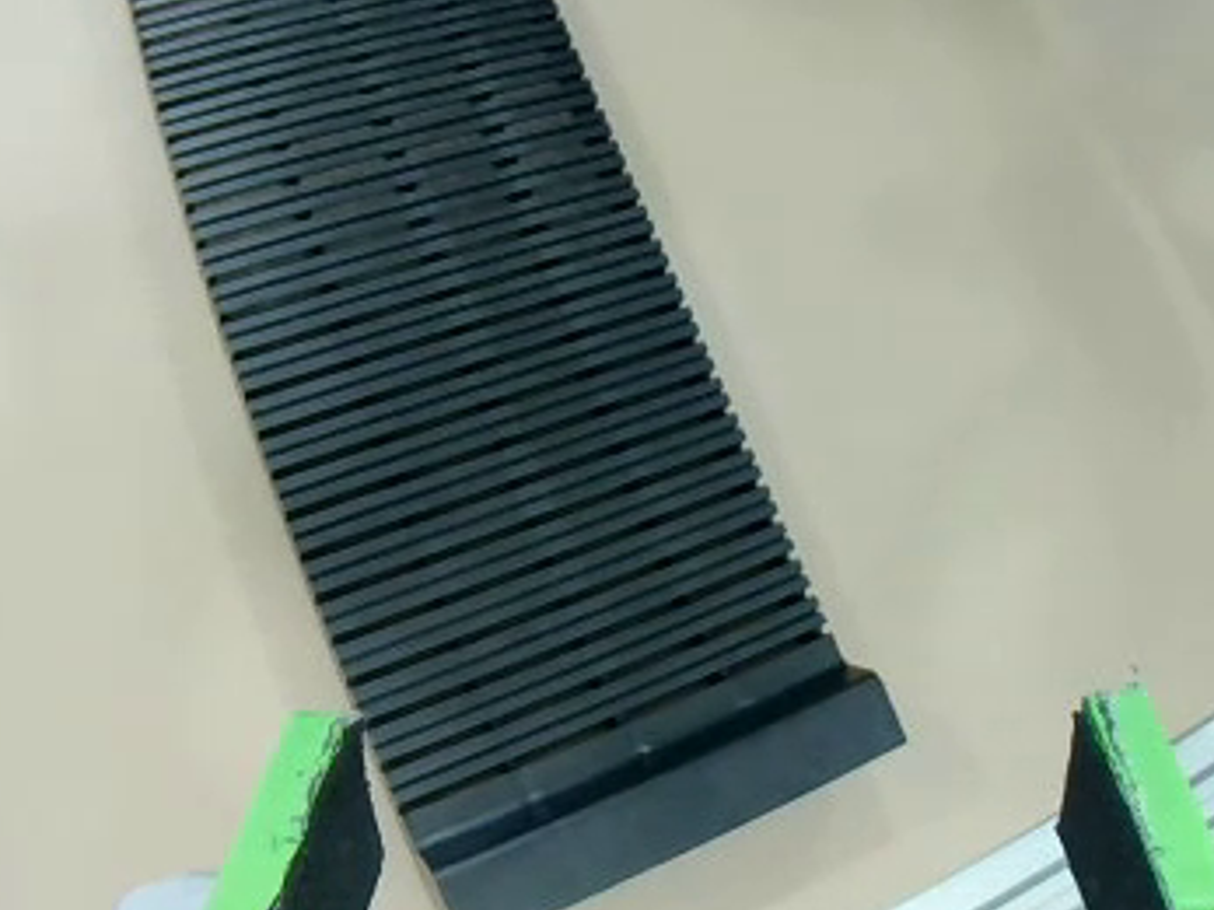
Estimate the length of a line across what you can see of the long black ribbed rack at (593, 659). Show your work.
Physical size ≈ 17.4 cm
Edge pixels: (245, 401), (645, 223)
Size in pixels = sqrt((645 - 245)^2 + (401 - 223)^2) = 438 px
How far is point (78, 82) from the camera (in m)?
0.472
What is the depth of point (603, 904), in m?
0.444
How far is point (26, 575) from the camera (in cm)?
40.9
